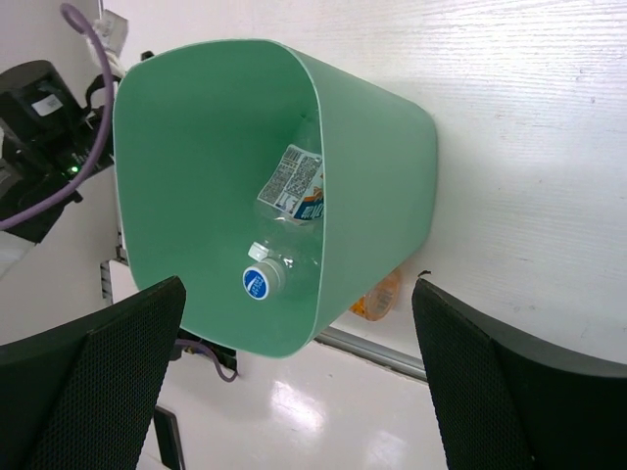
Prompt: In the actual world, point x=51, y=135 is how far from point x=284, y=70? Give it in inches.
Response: 9.7

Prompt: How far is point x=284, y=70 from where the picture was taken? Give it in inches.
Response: 12.1

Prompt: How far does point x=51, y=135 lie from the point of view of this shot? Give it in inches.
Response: 14.8

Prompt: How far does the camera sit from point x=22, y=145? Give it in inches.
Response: 14.1

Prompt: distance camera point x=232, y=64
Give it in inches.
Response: 11.2

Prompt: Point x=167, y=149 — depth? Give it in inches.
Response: 13.7

